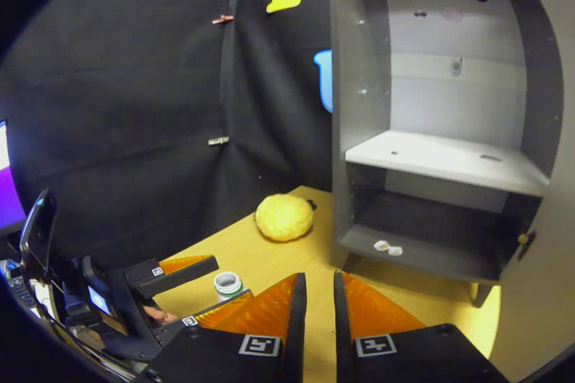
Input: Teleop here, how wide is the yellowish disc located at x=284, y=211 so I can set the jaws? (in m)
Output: 0.15
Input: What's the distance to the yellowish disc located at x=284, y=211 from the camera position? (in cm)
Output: 56
